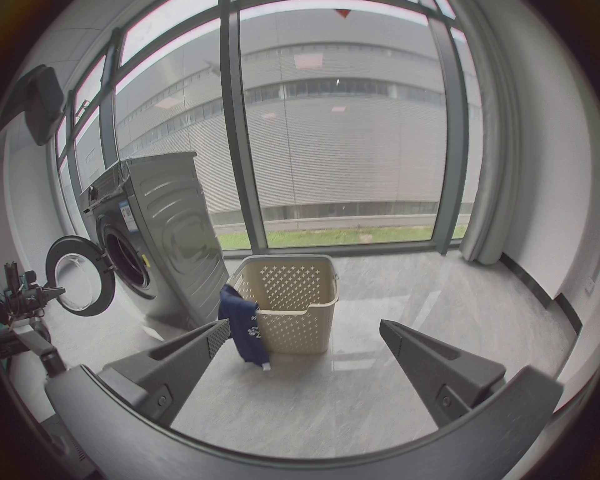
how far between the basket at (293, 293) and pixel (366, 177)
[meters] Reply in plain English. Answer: The basket at (293, 293) and pixel (366, 177) are 0.87 m apart.
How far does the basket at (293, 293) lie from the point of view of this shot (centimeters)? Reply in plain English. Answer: The basket at (293, 293) appears at a camera distance of 74 cm.
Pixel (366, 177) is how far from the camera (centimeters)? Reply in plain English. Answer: Pixel (366, 177) is at a depth of 101 cm.
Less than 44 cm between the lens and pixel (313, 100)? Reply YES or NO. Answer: NO
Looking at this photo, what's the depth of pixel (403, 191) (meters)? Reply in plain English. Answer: Pixel (403, 191) has a depth from the camera of 1.03 m.
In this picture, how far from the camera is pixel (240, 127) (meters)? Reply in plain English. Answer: The camera is separated from pixel (240, 127) by 0.83 m.
